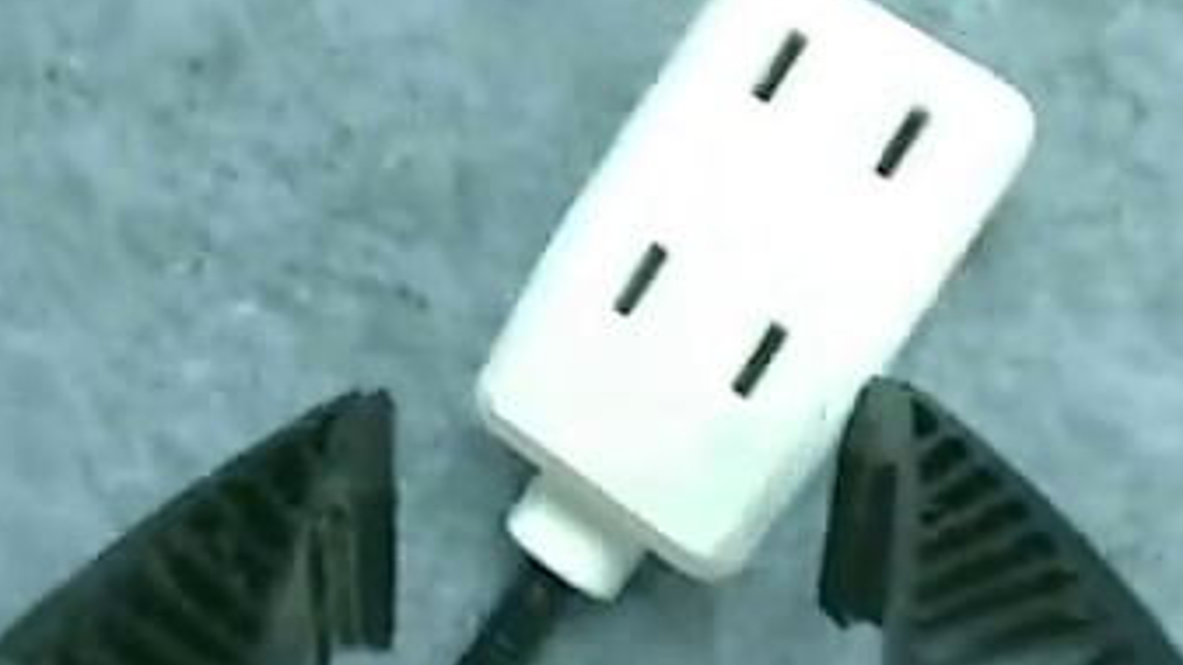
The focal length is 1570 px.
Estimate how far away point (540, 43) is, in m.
0.160
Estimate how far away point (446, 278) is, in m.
0.156
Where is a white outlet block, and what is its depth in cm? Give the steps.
Position in the image: (764, 253)
Endpoints: (548, 568), (902, 22)
Apparent size = √((902 − 548)² + (568 − 22)²) = 651 px
Physical size ≈ 5.6 cm
Depth = focal length × physical size ÷ apparent size = 1570 × 5.6 ÷ 651 = 13.5 cm
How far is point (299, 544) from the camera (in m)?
0.106
